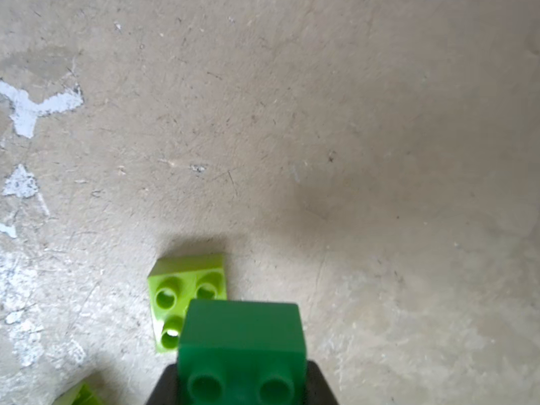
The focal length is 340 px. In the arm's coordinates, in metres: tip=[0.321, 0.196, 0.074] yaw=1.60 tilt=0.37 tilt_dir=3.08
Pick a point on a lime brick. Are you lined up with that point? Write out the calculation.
Lime brick: at (183, 286)
Going straight down, the gripper lands at: (238, 383)
Offset right in the image ~ -0.021 m
Offset up in the image ~ 0.010 m
Image right, in the arm's axes = (cos(yaw), sin(yaw)) = (cos(1.60), sin(1.60)) = (-0.029, 1.000)
Image up, in the arm's axes = (-sin(yaw), cos(yaw)) = (-1.000, -0.029)
Move = offset right * image right + offset up * image up = -0.021 * (-0.029, 1.000) + 0.010 * (-1.000, -0.029) = (-0.009, -0.021) m
Goal = tip + move = (0.321, 0.196) + (-0.009, -0.021) = (0.312, 0.175) m
Distance to move = sqrt((-0.009)**2 + (-0.021)**2) = 0.023 m
Lined up (within 0.02 m)? 0.023 >= 0.02, so no
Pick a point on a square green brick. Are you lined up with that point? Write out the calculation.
Square green brick: at (242, 344)
Going straight down, the gripper lands at: (238, 383)
Offset right in the image ~ 0.000 m
Offset up in the image ~ 0.016 m
Image right, in the arm's axes = (cos(yaw), sin(yaw)) = (cos(1.60), sin(1.60)) = (-0.029, 1.000)
Image up, in the arm's axes = (-sin(yaw), cos(yaw)) = (-1.000, -0.029)
Move = offset right * image right + offset up * image up = 0.000 * (-0.029, 1.000) + 0.016 * (-1.000, -0.029) = (-0.016, 0.000) m
Goal = tip + move = (0.321, 0.196) + (-0.016, 0.000) = (0.305, 0.196) m
Distance to move = sqrt((-0.016)**2 + 0.000**2) = 0.016 m
Lined up (within 0.02 m)? 0.016 < 0.02, so yes
